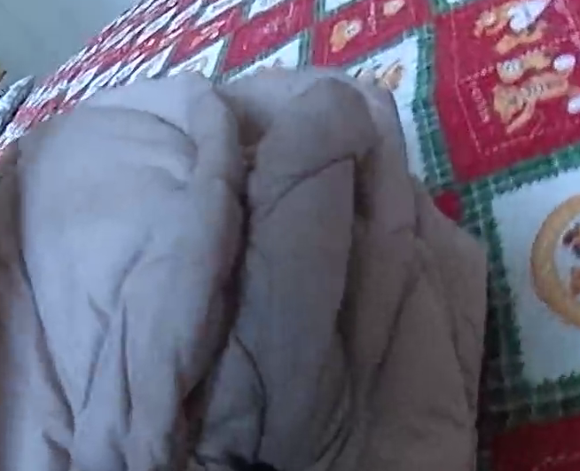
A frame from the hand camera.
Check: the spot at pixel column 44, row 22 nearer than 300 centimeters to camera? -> yes
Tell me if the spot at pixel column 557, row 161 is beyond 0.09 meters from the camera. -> yes
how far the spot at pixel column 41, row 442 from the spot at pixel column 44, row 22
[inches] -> 102.8 inches
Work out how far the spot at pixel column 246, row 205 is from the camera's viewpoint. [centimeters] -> 11.2 centimeters
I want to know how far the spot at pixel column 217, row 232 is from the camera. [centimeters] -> 10.5 centimeters
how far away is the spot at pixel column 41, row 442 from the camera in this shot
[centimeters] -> 10.3 centimeters
